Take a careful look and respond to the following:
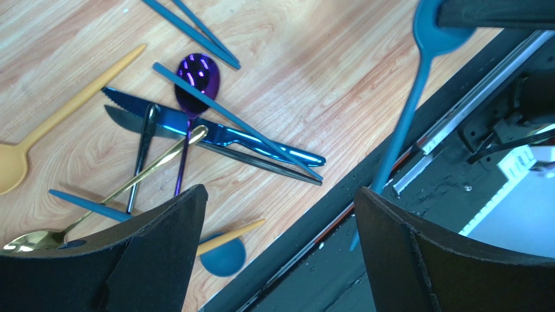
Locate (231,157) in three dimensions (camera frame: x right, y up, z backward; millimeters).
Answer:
(-48, 1, -271)

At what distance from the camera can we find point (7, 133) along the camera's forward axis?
0.230 m

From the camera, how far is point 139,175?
0.819 feet

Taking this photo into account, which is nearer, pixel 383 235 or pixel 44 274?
pixel 44 274

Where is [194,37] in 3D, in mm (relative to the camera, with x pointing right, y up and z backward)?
(-78, 108, -249)

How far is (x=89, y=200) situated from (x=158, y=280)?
203mm

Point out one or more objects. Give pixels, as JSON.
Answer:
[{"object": "teal spoon", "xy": [408, 110]}]

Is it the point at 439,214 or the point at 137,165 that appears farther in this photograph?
the point at 439,214

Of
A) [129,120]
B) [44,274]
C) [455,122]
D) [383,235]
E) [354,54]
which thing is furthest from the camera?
[455,122]

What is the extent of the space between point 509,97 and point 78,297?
428 mm

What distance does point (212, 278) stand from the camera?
0.283 meters

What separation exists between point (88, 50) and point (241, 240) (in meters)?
0.219

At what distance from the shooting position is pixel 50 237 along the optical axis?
23.5 centimetres

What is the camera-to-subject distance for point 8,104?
0.228m

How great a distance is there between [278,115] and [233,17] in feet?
0.326

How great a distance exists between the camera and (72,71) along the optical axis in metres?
0.235

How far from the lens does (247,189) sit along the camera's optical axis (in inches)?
11.08

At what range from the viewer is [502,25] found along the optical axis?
156mm
